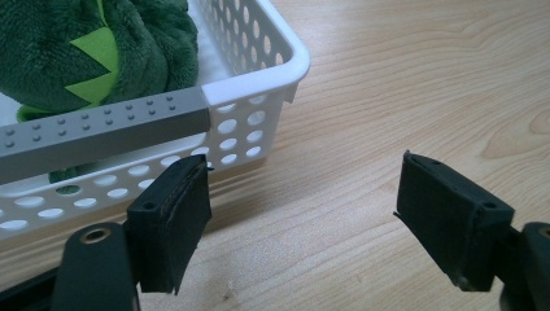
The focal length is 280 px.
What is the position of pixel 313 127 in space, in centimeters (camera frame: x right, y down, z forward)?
(2.6, -1.9, 19.2)

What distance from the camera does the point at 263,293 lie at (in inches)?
5.20

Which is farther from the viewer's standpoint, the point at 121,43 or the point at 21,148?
the point at 121,43

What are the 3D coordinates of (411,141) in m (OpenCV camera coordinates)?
(0.094, -0.010, 0.193)

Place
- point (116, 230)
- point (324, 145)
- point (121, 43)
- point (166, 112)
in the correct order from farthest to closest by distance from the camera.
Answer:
point (324, 145)
point (121, 43)
point (166, 112)
point (116, 230)

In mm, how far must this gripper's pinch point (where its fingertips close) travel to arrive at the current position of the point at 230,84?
44

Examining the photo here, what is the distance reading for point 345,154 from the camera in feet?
0.59

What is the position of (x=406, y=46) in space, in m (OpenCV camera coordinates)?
(0.121, -0.101, 0.258)

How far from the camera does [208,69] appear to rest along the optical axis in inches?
8.30

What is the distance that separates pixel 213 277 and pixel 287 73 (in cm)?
10.0

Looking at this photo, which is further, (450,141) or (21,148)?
(450,141)

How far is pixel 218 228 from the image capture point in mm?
147

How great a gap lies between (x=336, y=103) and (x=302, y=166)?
0.06 meters

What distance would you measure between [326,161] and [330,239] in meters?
0.05

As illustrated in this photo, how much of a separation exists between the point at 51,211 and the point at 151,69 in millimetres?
82

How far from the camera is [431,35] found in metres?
0.27

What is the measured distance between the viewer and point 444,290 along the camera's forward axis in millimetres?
140

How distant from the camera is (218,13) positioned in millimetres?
195

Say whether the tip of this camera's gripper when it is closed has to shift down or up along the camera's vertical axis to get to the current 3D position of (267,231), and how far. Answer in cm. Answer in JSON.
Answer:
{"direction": "down", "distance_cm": 3.3}

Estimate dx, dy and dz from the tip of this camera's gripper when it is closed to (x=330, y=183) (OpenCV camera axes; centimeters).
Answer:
(2.3, 0.9, 5.5)

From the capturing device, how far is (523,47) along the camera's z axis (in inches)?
10.82

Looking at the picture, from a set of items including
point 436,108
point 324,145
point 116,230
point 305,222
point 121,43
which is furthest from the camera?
point 436,108

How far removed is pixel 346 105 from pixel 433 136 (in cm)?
6.4

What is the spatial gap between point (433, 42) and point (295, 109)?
0.558ft

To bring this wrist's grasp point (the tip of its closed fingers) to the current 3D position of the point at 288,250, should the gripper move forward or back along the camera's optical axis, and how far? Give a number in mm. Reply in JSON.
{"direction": "forward", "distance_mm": 31}

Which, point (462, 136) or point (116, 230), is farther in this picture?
point (462, 136)

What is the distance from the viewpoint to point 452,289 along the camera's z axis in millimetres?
141
